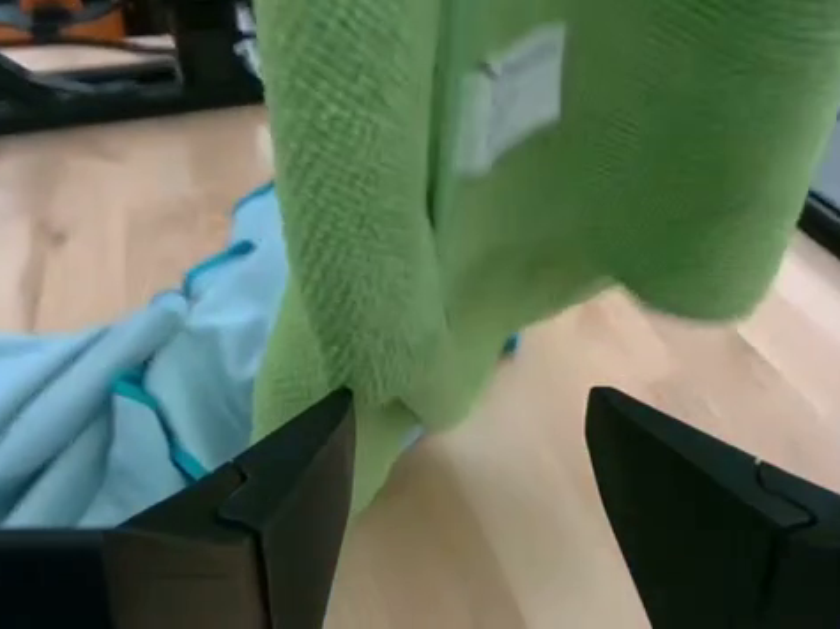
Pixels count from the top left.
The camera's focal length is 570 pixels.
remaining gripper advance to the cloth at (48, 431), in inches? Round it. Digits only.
4
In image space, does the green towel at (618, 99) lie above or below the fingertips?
above
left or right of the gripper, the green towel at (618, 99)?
right
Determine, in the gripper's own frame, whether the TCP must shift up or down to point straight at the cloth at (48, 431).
down
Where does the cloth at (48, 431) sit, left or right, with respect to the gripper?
left
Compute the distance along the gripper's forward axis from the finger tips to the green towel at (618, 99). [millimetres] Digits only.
29
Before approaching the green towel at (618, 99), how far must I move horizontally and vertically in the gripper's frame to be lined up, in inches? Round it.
1 to the right / 2 up
